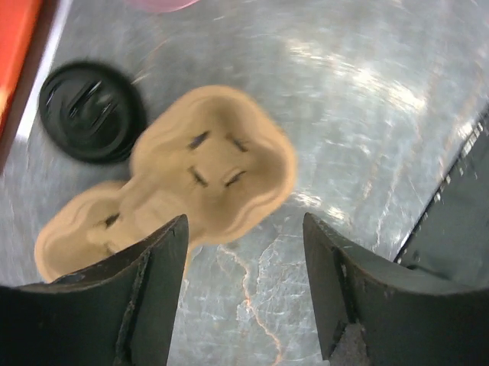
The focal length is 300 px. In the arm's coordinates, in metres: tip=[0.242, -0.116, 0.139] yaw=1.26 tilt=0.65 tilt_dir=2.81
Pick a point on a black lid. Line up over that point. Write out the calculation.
Black lid: at (92, 113)
Where the gripper would land: (244, 177)
Gap right in the image: about -0.124 m
Gap up in the image: about 0.053 m
Image right, in the arm's axes = (cos(yaw), sin(yaw)) = (cos(1.26), sin(1.26)) = (0.306, 0.952)
Image up, in the arm's axes = (-sin(yaw), cos(yaw)) = (-0.952, 0.306)
Move = gap right * image right + gap up * image up = -0.124 * (0.306, 0.952) + 0.053 * (-0.952, 0.306) = (-0.088, -0.102) m
Goal = tip + move = (0.242, -0.116) + (-0.088, -0.102) = (0.154, -0.218) m
Distance to move = sqrt((-0.088)^2 + (-0.102)^2) = 0.135 m
Already lined up (within 0.02 m)? 0.135 >= 0.02, so no
